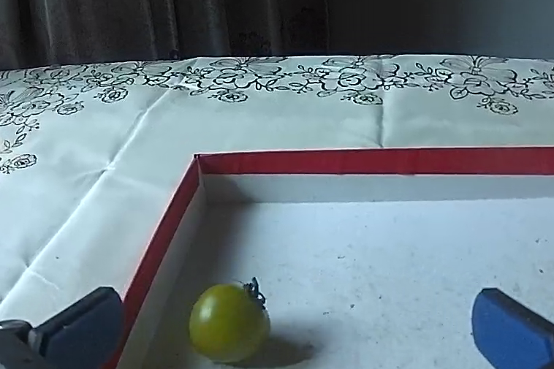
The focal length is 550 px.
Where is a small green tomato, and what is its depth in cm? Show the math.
Pixel: (229, 322)
Edges: (188, 330), (268, 317)
Span in pixels = √((268 − 188)² + (330 − 317)²) = 81 px
Actual span ≈ 3.5 cm
Depth = focal length × actual span / span in pixels = 550 × 3.5 / 81 = 23.8 cm
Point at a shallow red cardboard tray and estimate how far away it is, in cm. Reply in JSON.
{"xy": [417, 159], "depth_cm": 32.5}
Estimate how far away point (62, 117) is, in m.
0.465
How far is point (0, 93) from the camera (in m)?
0.554
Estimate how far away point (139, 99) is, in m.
0.484
